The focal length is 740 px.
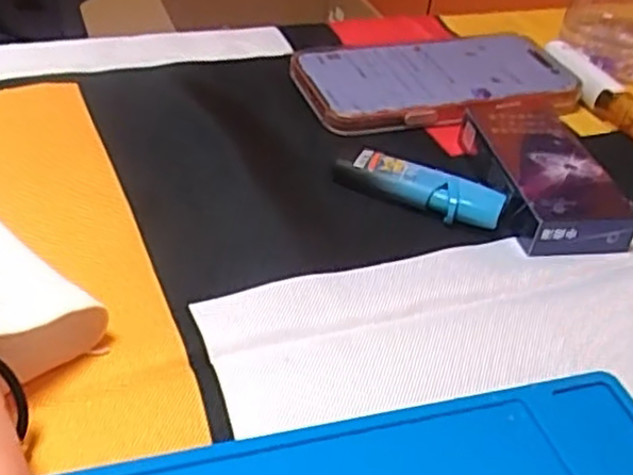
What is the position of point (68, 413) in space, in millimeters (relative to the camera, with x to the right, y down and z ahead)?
(-83, 59, 244)

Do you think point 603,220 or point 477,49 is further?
point 477,49

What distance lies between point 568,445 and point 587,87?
26.7 cm

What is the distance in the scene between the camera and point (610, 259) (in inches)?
13.47

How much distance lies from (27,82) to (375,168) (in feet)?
0.667

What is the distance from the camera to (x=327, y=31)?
50.4cm

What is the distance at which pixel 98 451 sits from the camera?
23.4cm

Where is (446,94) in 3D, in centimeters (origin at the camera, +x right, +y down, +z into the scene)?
(7.5, -8.3, 43.2)

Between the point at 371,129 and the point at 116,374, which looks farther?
the point at 371,129

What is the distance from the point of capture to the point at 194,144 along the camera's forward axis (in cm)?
38.4

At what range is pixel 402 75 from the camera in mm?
446

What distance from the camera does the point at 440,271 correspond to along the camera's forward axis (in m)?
0.325

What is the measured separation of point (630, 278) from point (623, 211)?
1.19 inches

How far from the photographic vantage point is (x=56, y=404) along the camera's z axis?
0.807 ft

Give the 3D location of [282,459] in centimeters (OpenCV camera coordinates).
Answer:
(-1.1, 7.3, 23.8)

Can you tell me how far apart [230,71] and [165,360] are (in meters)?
0.241

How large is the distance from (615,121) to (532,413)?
24.8cm

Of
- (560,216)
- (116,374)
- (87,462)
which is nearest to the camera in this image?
(87,462)

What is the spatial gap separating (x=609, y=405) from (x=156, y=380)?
0.539 ft

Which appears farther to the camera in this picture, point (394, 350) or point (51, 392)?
point (394, 350)

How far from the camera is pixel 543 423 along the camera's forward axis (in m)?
0.258

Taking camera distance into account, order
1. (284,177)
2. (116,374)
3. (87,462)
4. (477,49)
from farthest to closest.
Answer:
(477,49) > (284,177) > (116,374) > (87,462)

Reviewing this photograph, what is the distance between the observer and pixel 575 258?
0.340 m
